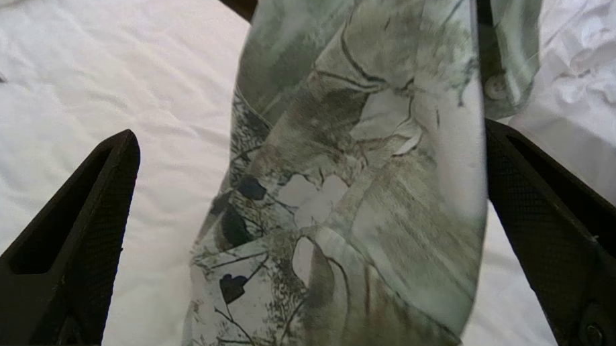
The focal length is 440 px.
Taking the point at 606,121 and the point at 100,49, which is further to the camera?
the point at 606,121

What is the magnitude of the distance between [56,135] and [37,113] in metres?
0.06

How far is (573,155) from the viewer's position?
105.6 centimetres

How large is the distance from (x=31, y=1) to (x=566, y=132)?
1.20 m

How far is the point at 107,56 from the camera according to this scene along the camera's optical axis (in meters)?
0.74

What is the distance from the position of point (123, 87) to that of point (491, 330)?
0.63 m

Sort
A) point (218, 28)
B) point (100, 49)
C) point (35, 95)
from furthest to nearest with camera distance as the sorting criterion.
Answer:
point (218, 28) > point (100, 49) > point (35, 95)

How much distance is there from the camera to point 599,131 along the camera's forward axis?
1008mm

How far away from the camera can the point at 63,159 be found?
556mm

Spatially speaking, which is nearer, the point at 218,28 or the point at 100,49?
the point at 100,49

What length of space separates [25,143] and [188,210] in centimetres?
25.3

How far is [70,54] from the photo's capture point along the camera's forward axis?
716 mm

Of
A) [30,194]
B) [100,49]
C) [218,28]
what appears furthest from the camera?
[218,28]

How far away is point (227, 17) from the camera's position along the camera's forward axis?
0.94m

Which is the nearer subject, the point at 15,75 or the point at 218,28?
the point at 15,75

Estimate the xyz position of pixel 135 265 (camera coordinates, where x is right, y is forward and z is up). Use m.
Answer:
(-0.195, 0.474, -0.105)

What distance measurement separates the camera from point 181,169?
590 millimetres

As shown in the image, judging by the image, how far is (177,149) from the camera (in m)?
0.62

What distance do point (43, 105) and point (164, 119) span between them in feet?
0.60

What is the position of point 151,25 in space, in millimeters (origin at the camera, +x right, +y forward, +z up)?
(-318, 838, 299)

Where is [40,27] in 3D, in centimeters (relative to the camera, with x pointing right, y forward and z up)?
(-50.1, 75.0, 27.2)

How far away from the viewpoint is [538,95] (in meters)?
1.06

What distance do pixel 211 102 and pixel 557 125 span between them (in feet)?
2.66
